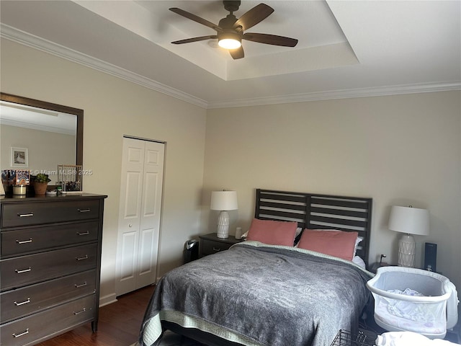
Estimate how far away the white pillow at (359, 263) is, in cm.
344.3
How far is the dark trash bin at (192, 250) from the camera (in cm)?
456.2
